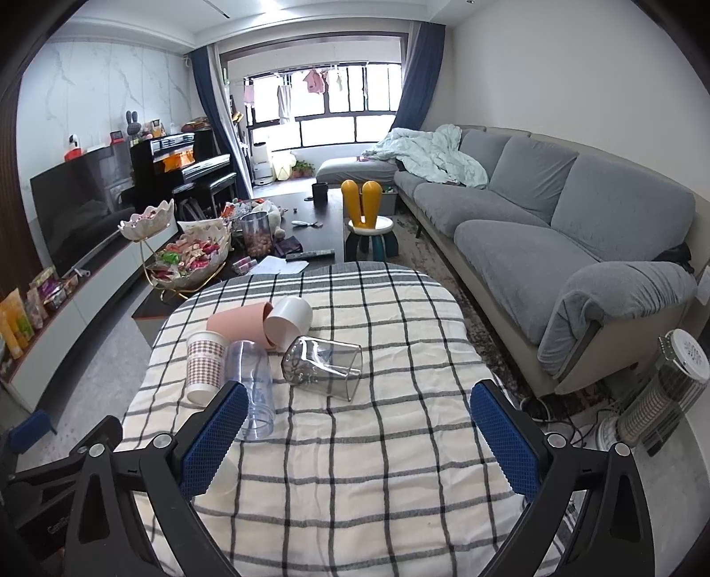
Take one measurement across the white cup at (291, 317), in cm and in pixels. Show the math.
Real size ~ 8.4 cm
Endpoints: (267, 337), (309, 304)
Apparent size = sqrt((309 - 267)**2 + (337 - 304)**2) = 53 px
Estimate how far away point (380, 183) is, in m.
2.36
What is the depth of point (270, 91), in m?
3.22
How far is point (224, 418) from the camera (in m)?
0.08
